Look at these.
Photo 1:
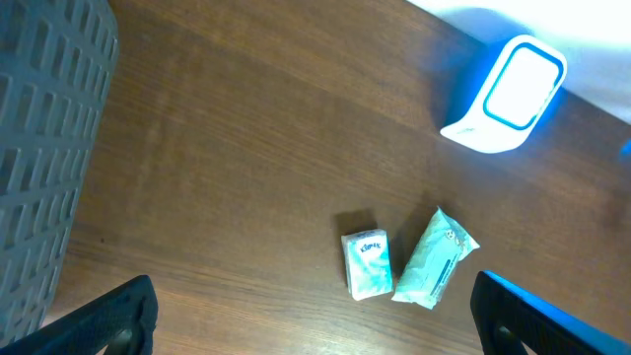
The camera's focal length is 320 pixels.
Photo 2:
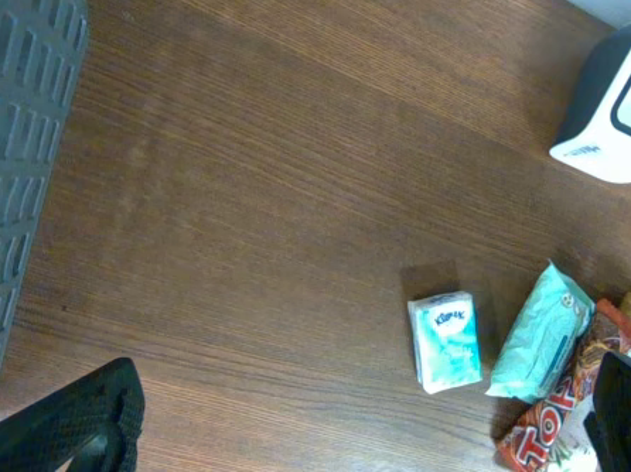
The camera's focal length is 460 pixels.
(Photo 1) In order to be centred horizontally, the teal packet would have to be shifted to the left.
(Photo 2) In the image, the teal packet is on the right.
